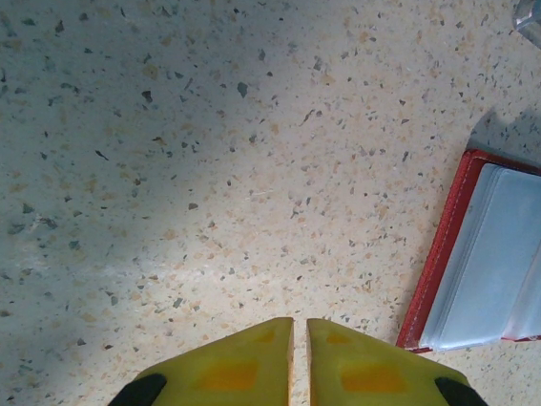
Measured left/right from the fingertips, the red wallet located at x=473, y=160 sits 2.9 inches to the right.
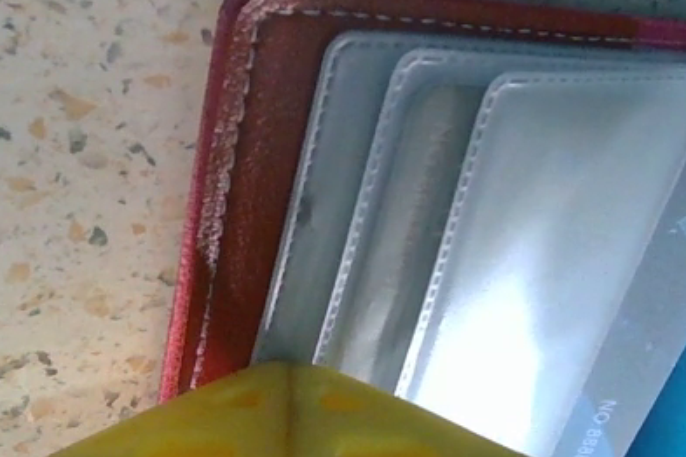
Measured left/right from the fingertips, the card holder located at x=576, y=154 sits 1.5 inches to the right.
